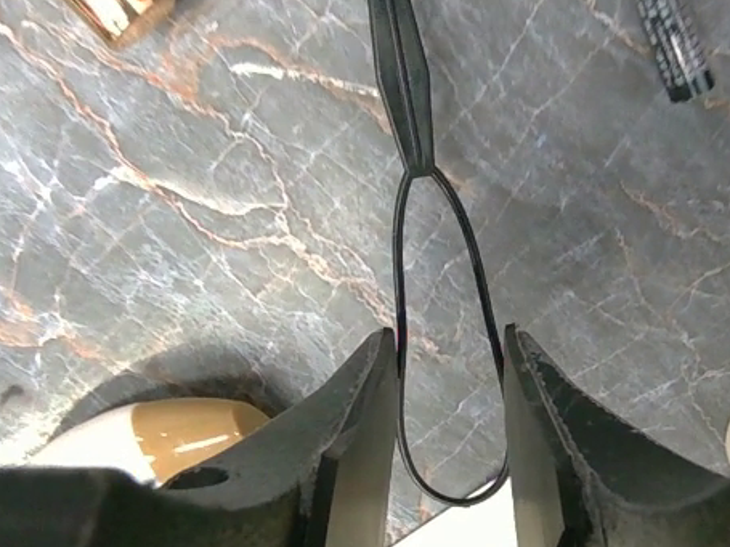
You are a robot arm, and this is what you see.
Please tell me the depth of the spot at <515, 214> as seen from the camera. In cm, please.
The z-distance from the camera to the spot at <515, 214> is 16.1 cm.

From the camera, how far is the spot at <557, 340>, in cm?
From where the picture was taken, the spot at <557, 340> is about 17.5 cm away.

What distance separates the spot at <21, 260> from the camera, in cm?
The spot at <21, 260> appears at a camera distance of 18.7 cm.

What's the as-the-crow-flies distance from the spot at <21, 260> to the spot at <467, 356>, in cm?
The vector from the spot at <21, 260> to the spot at <467, 356> has a length of 11.6 cm.

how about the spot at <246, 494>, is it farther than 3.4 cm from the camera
Yes

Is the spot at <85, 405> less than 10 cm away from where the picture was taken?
No

